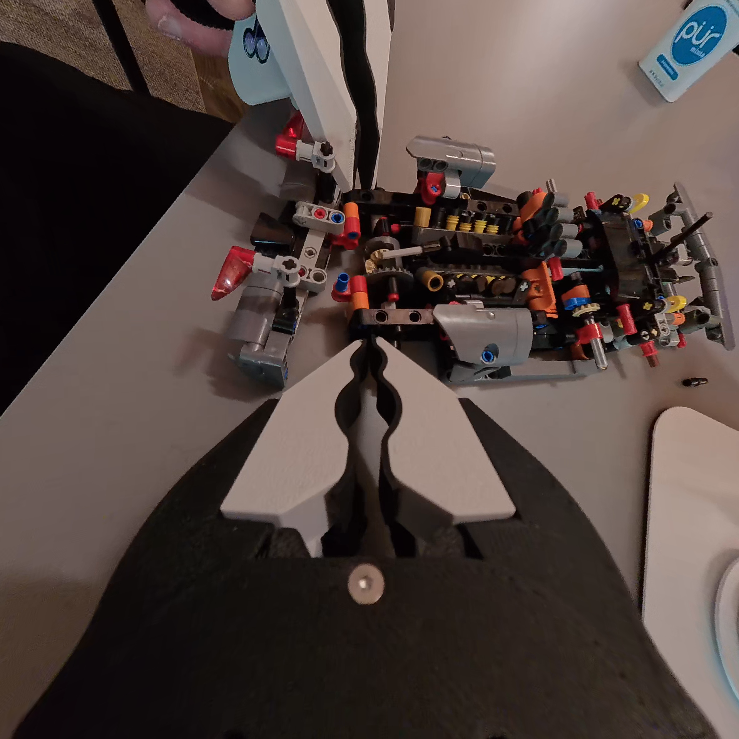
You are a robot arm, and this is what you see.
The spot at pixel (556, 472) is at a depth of 6.7 inches.
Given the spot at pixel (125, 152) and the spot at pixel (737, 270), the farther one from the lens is the spot at pixel (737, 270).
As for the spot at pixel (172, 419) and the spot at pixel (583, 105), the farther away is the spot at pixel (583, 105).
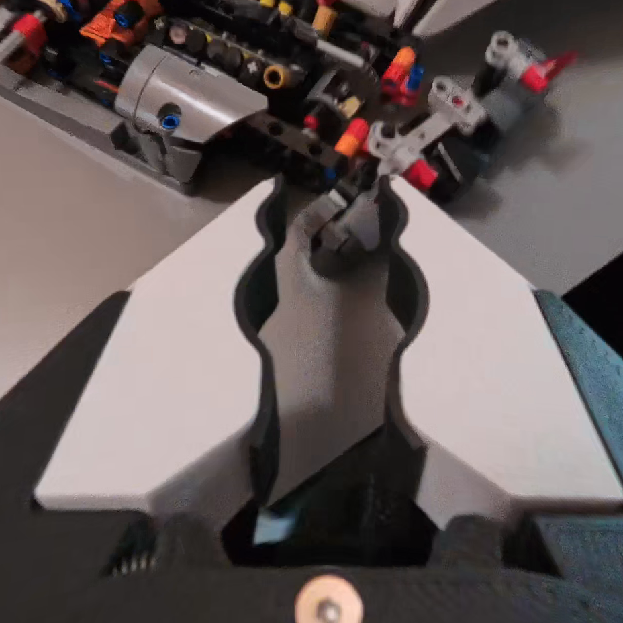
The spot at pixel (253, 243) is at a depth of 4.1 inches.
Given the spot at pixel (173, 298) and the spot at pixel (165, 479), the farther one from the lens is the spot at pixel (173, 298).
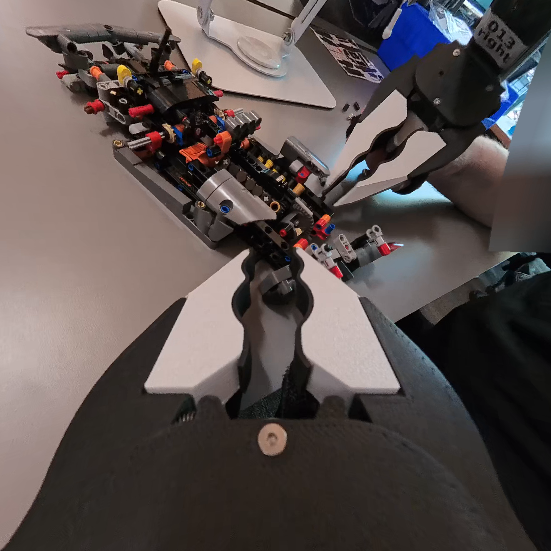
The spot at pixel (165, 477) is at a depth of 1.7 inches.
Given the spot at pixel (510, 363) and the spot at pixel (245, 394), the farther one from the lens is the spot at pixel (510, 363).
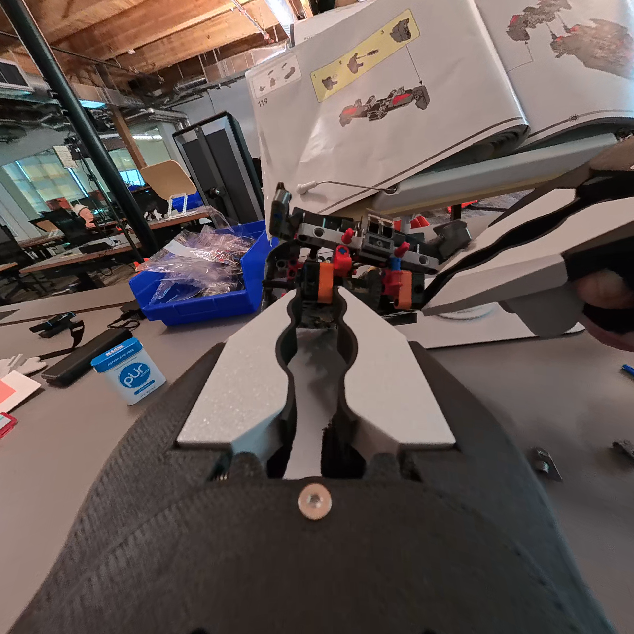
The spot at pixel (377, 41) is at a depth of 10.1 inches.
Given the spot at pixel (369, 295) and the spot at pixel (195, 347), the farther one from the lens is the spot at pixel (195, 347).
